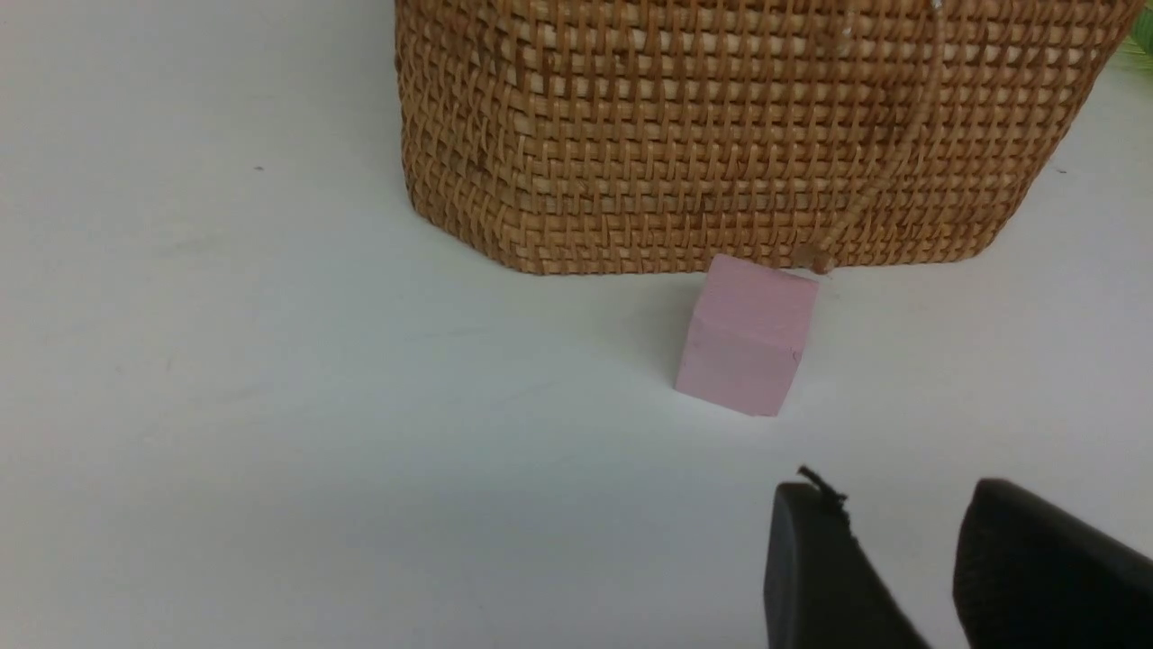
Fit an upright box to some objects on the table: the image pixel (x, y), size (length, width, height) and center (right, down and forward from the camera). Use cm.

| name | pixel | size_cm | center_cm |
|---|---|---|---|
| pink cube | [750, 324] | [3.4, 3.1, 3.6] | [5.4, 0.6, 26.3] |

